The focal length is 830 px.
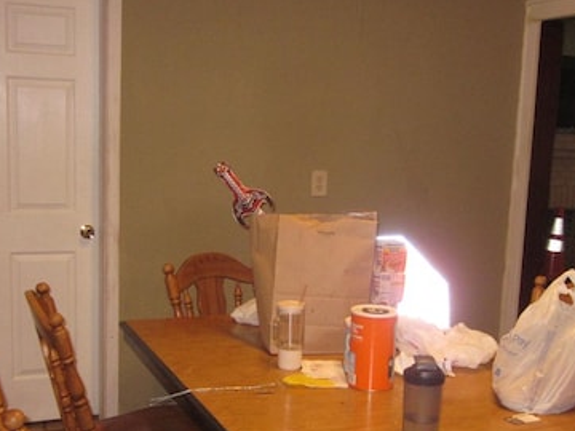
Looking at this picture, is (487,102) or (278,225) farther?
(487,102)

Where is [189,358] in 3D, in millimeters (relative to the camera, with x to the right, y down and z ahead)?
(-252, 367, 2117)

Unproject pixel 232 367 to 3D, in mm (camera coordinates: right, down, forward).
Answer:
(-136, 376, 2026)

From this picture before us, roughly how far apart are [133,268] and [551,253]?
5.93 feet

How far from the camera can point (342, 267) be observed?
2.03m

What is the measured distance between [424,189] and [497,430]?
98.3 inches

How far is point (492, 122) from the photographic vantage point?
4193 millimetres

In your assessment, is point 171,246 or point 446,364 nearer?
point 446,364

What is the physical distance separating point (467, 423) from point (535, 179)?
9.35ft

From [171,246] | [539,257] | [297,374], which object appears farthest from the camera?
[539,257]

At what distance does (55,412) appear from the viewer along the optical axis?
3.63 metres

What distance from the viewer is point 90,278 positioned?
362 centimetres

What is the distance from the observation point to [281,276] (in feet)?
6.63

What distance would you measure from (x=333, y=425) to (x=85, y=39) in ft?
7.86

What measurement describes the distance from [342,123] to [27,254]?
1.51 metres

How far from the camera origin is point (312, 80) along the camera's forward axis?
12.4 feet

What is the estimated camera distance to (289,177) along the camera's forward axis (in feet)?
12.5

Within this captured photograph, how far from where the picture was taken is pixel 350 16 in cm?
383

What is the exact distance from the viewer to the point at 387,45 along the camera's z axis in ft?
12.9

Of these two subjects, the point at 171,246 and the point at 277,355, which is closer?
the point at 277,355

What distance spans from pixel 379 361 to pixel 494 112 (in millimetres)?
2634

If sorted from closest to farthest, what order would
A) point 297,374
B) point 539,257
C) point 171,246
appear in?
point 297,374 < point 171,246 < point 539,257

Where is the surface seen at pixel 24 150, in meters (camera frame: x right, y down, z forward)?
(-1.08, -0.26, 3.49)
